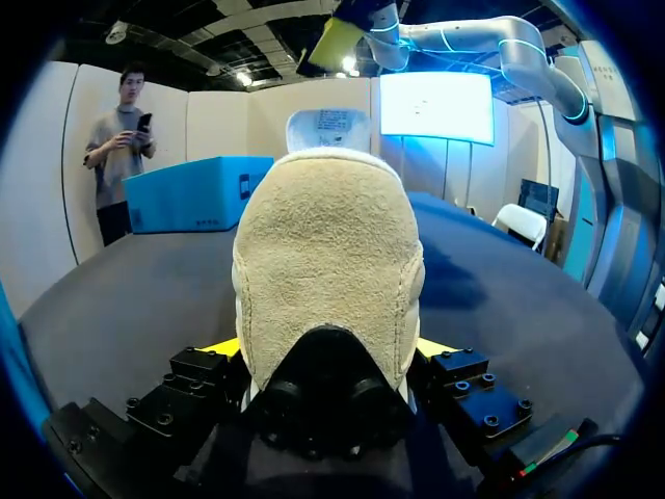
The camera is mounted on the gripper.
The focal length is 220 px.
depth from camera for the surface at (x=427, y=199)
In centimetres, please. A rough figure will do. 79
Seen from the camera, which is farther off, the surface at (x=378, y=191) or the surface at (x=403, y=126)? surface at (x=403, y=126)
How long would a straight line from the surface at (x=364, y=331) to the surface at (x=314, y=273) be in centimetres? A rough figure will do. 3
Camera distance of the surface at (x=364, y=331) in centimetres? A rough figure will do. 7
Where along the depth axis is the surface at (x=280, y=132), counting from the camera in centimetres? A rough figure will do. 225
